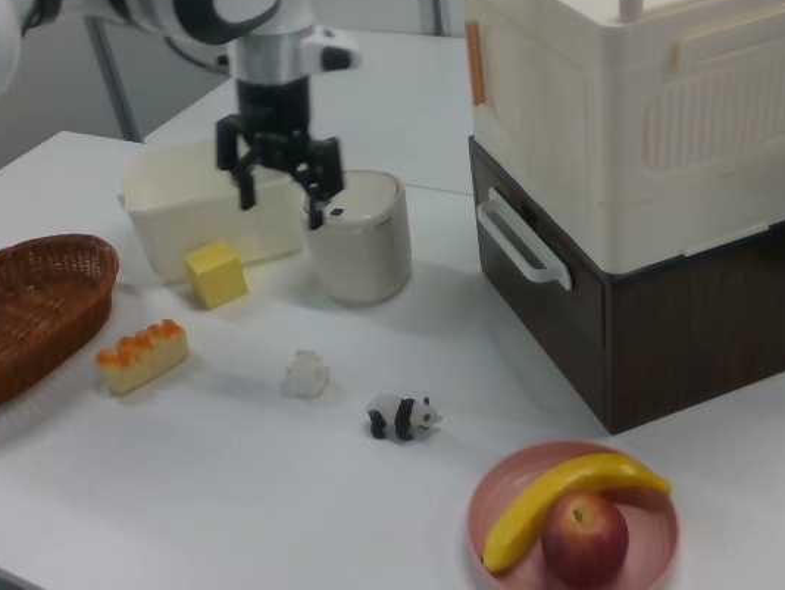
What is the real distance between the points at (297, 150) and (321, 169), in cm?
3.2
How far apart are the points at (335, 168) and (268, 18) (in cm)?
17.0
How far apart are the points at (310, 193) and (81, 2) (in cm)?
28.6
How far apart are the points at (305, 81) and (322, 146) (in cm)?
6.7
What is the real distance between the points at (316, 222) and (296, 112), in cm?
12.5
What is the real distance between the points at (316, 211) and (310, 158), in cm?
5.6
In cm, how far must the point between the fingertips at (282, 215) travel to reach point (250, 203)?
4.4
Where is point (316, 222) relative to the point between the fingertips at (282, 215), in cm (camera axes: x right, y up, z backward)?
4.0, -0.9, 3.0
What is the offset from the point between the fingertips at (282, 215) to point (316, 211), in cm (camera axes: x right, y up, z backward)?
4.1, 0.4, 3.8
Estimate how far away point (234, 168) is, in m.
0.970
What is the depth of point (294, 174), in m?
0.924
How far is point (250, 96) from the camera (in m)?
0.879
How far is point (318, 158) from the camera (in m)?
0.905
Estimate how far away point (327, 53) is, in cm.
87.3
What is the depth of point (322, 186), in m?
0.919
